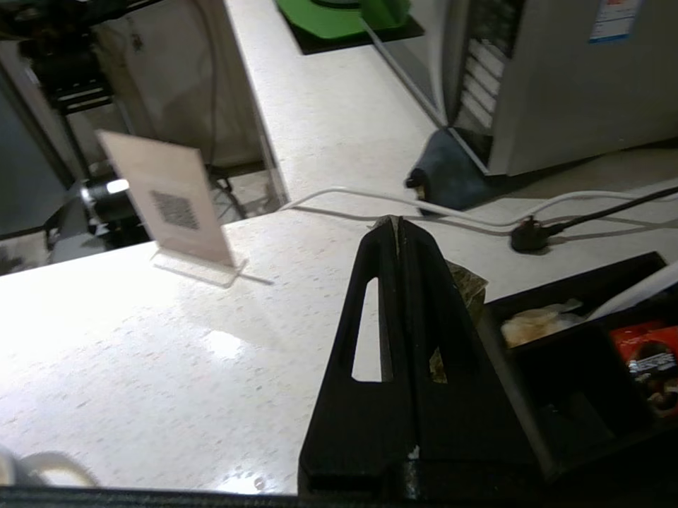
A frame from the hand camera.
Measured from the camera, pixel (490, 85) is 47.5 cm away.
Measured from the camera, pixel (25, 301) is 48.5 cm away.
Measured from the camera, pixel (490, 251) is 49.1 cm away.
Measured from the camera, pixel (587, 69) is 45.7 cm away.
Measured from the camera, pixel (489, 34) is 45.6 cm away.
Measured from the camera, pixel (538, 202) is 53.8 cm away.
